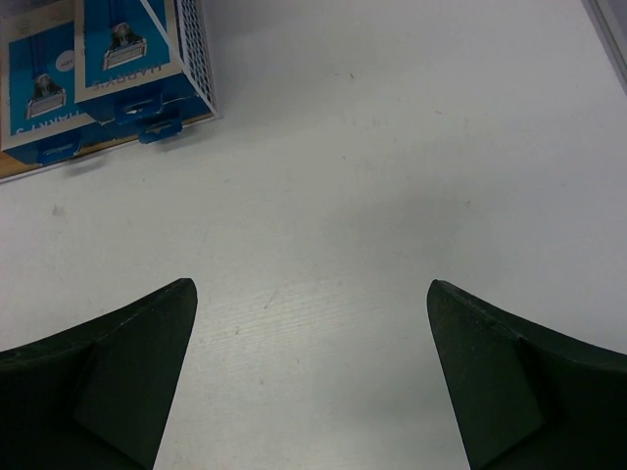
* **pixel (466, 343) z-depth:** 10.8 cm.
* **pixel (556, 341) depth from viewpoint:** 8.3 cm.
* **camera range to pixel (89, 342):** 8.4 cm.
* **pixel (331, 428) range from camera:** 33.5 cm.
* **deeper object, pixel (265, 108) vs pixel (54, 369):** Pixel (265, 108).
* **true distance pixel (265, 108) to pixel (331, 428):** 33.3 cm.
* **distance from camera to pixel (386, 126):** 40.5 cm.
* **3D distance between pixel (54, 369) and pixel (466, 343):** 9.9 cm.
